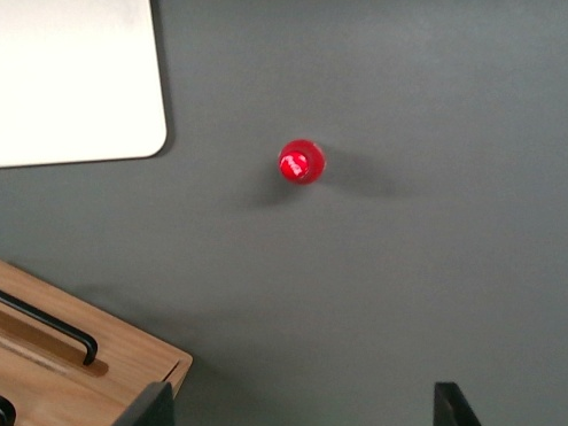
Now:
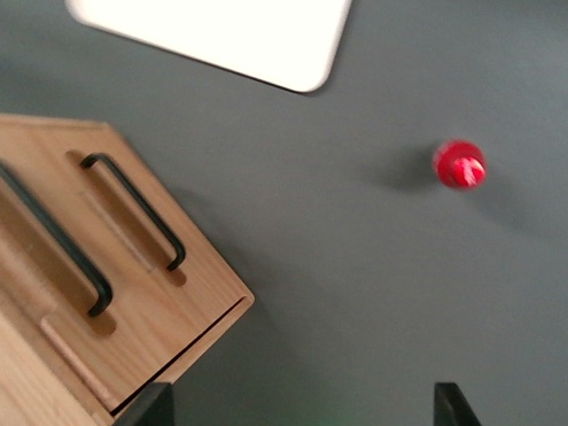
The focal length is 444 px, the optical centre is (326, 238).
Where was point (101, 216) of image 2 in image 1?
out of view
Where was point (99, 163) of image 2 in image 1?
out of view
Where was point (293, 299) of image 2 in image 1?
[227, 342]
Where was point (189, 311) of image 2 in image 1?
[118, 394]
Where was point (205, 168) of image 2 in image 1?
[96, 257]
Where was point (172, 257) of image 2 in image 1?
[84, 352]
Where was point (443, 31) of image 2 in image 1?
[250, 55]
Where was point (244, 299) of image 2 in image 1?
[181, 362]
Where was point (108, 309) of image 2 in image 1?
[18, 425]
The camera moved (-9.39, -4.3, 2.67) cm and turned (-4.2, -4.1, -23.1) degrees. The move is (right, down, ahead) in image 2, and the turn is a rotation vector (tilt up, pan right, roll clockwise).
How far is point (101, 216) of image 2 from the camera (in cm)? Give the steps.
Same point in image 1: out of view, so can't triangulate
Estimated depth ≈ 50.0 cm
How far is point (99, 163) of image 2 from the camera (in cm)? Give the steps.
Same point in image 1: out of view, so can't triangulate
Estimated depth ≈ 55.6 cm
